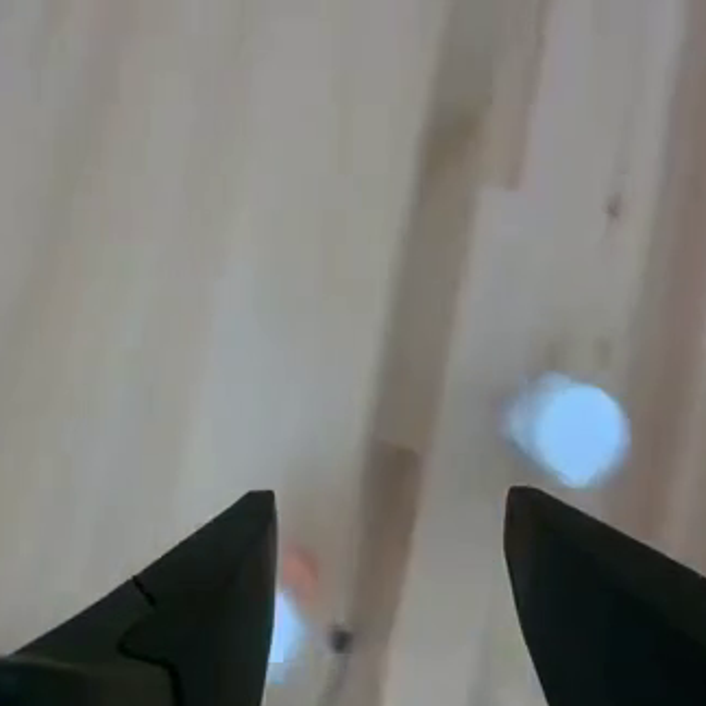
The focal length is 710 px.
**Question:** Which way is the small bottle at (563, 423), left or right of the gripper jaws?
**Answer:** Right, judging by the image.

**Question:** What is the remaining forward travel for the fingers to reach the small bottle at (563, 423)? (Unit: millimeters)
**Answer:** About 176 millimeters along the axis.

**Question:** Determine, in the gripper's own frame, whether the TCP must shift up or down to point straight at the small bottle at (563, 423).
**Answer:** You'd move down.

